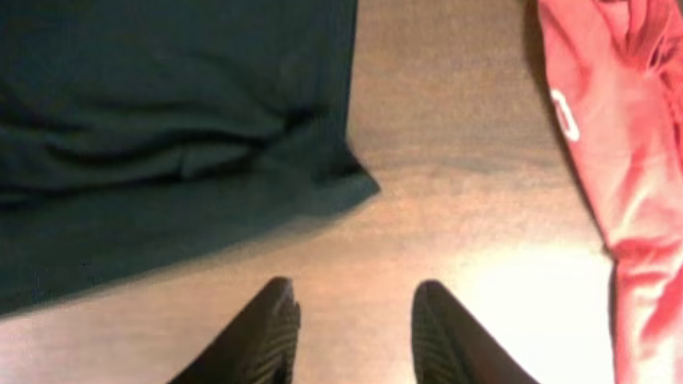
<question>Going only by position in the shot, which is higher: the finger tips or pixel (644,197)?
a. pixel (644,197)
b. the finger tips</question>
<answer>a. pixel (644,197)</answer>
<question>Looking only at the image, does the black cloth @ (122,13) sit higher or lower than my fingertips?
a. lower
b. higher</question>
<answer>b. higher</answer>
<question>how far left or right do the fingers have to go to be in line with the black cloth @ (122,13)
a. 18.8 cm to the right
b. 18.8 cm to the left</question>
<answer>b. 18.8 cm to the left</answer>
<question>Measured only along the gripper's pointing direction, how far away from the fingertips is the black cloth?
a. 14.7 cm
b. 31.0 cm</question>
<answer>b. 31.0 cm</answer>
